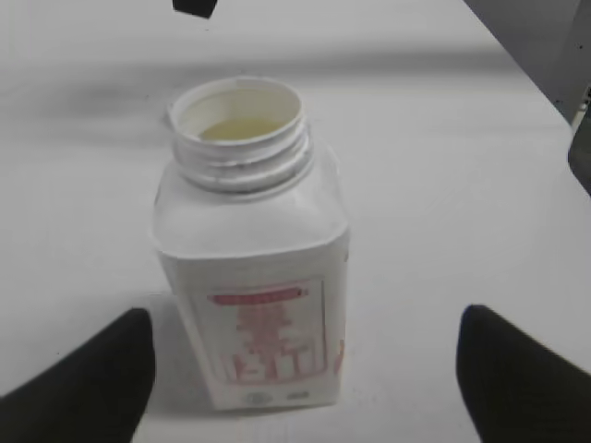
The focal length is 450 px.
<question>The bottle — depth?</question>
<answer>About 5.2 inches</answer>
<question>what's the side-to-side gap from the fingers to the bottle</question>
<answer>0.6 inches left</answer>
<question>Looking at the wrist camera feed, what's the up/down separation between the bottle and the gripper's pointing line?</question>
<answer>0.8 inches up</answer>
